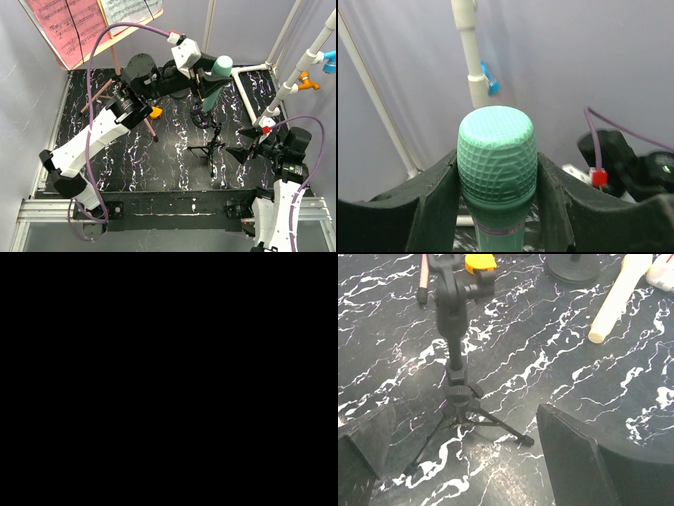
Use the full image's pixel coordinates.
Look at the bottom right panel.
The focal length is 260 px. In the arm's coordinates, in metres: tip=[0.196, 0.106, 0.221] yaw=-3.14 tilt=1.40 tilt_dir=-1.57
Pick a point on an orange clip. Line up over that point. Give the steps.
Orange clip: pixel (480, 259)
Where the gripper would land: (466, 473)
Gap right in the image: about 0.031 m
Gap up in the image: about 0.388 m
Image right, in the arm's axes = (cos(yaw), sin(yaw)) = (cos(-3.14), sin(-3.14)) = (-1.000, -0.002)
Image up, in the arm's axes = (-sin(yaw), cos(yaw)) = (0.002, -1.000)
Move = gap right * image right + gap up * image up = 0.031 * (-1.000, -0.002) + 0.388 * (0.002, -1.000) = (-0.030, -0.388) m
Target = tip + move = (0.196, 0.106) + (-0.030, -0.388) = (0.166, -0.282) m
Distance to move = sqrt((-0.030)^2 + (-0.388)^2) = 0.389 m
Lined up before the move (within 0.02 m)? 0.389 >= 0.02, so no
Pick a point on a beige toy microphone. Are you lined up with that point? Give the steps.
Beige toy microphone: pixel (620, 290)
Where the gripper would land: (466, 473)
Gap right in the image: about 0.269 m
Gap up in the image: about 0.290 m
Image right, in the arm's axes = (cos(yaw), sin(yaw)) = (cos(-3.14), sin(-3.14)) = (-1.000, -0.002)
Image up, in the arm's axes = (-sin(yaw), cos(yaw)) = (0.002, -1.000)
Move = gap right * image right + gap up * image up = 0.269 * (-1.000, -0.002) + 0.290 * (0.002, -1.000) = (-0.268, -0.291) m
Target = tip + move = (0.196, 0.106) + (-0.268, -0.291) = (-0.072, -0.185) m
Distance to move = sqrt((-0.268)^2 + (-0.291)^2) = 0.396 m
Lined up (within 0.02 m)? 0.396 >= 0.02, so no
